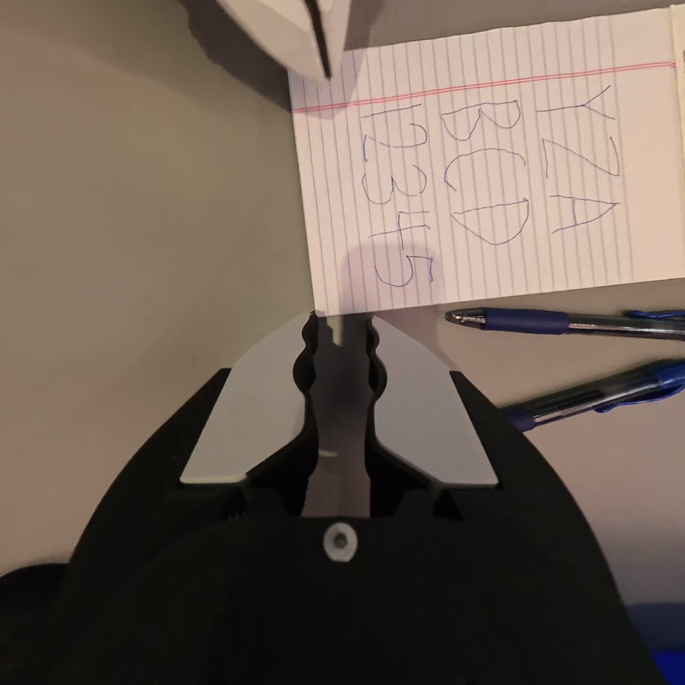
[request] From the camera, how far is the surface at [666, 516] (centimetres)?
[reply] The surface at [666, 516] sits about 14.4 cm away.
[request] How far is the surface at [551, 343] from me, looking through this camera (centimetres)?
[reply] Approximately 14.4 cm.
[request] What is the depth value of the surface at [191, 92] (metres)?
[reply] 0.146 m from the camera.
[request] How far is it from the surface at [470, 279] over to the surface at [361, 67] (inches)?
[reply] 4.7 in
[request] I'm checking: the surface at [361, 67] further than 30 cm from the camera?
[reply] No.
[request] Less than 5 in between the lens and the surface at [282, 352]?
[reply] Yes.
